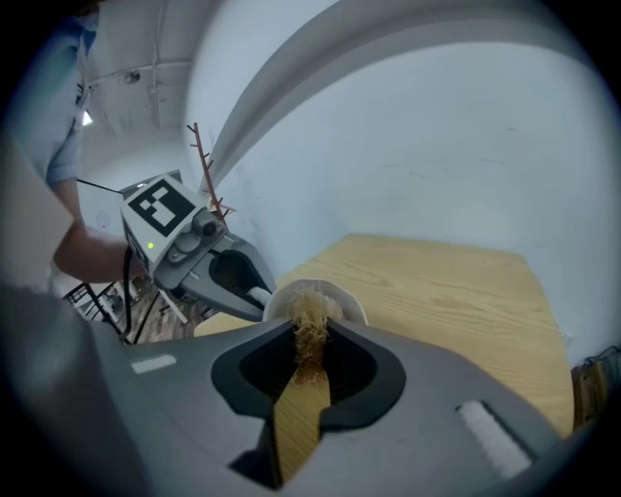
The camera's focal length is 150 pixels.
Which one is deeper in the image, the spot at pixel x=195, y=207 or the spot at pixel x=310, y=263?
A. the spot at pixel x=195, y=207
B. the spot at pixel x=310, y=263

B.

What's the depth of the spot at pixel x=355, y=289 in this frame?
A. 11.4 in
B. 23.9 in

A.

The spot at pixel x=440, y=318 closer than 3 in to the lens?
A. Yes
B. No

B.

